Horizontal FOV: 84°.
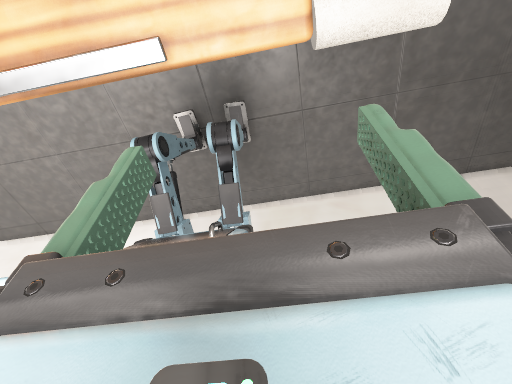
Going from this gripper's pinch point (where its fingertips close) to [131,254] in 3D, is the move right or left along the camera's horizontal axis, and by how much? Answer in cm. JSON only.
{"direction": "left", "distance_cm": 2.7}

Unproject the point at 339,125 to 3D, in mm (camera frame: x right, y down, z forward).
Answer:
(381, -303, 1302)

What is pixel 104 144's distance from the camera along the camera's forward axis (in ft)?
4.45

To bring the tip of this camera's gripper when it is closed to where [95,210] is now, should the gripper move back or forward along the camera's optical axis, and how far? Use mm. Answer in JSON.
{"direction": "back", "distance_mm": 39}

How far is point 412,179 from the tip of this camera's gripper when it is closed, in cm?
8.3

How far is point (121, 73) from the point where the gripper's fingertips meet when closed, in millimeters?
322

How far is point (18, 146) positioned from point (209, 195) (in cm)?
93.1

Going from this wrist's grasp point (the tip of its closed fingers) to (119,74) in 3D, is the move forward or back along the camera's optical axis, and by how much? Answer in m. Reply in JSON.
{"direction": "forward", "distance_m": 0.234}

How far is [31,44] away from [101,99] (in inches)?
37.83

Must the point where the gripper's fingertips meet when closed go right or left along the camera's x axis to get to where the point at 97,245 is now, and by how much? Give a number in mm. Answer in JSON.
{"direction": "left", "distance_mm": 55}

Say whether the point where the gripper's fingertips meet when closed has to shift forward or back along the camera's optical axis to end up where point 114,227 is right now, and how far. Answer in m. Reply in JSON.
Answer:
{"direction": "back", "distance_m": 0.035}

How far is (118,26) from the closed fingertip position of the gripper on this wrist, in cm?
31.2

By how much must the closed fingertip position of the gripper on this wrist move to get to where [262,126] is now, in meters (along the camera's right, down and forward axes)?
(0.033, -0.273, 1.152)

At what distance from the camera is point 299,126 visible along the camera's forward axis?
1304mm

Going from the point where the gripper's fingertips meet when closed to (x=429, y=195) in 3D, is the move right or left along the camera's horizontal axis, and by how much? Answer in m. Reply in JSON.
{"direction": "right", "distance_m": 0.055}

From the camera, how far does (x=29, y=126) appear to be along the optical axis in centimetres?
129.7

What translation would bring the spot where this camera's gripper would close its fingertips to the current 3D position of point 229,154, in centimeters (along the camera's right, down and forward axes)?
(-7.5, -8.5, 69.5)

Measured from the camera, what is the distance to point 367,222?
64mm

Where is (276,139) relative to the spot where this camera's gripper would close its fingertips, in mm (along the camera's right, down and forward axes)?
(100, -222, 1195)

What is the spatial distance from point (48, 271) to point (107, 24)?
37.8 centimetres
